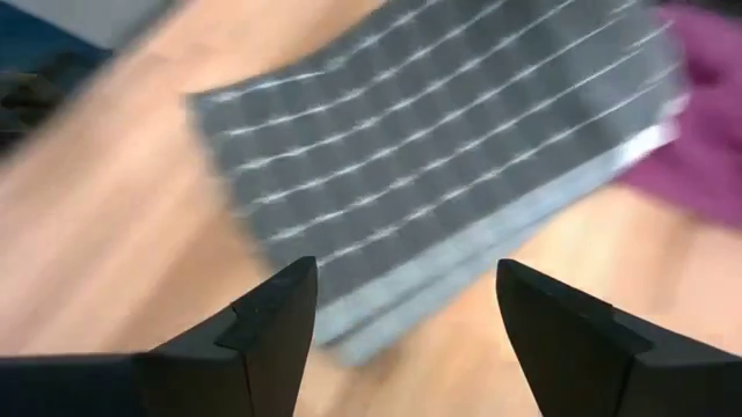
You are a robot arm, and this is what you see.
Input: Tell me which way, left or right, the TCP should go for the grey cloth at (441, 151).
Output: right
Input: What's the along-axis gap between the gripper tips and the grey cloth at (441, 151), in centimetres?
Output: Approximately 22.9 cm.
